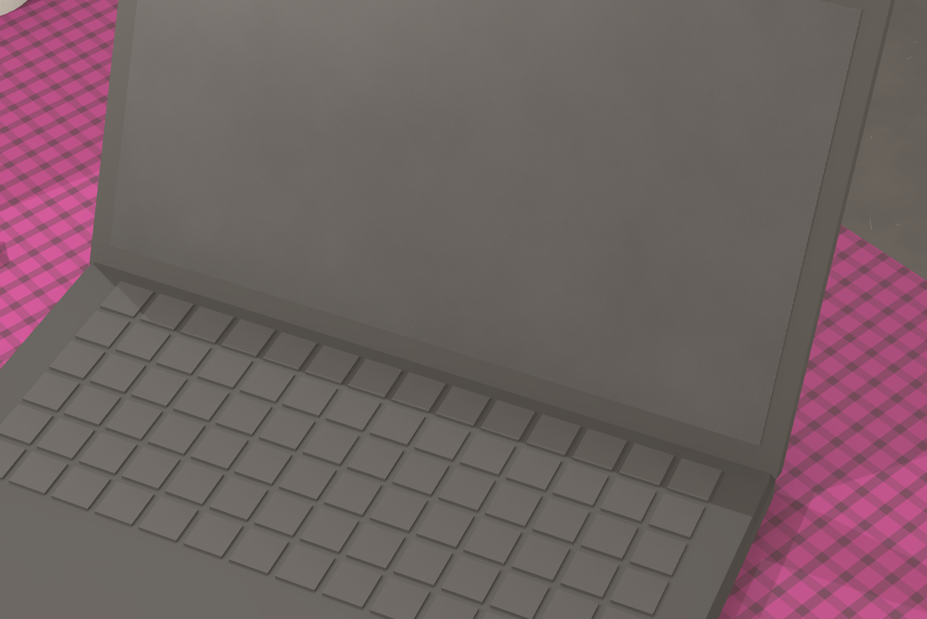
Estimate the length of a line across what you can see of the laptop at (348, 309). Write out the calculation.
True size ≈ 31.3 cm
Edge pixels: (51, 309), (820, 309)
Size in pixels = 820 - 51 = 769 px
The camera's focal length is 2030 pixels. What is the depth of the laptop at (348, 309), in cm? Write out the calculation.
Depth = focal length * true size / size in pixels = 2030 * 31.3 / 769 = 82.6 cm
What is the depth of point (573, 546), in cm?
73.4
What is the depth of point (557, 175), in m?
0.76
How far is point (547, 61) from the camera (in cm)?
75.0
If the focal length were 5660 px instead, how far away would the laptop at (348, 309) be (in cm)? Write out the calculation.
Depth = focal length * true size / size in pixels = 5660 * 31.3 / 769 = 230.4 cm
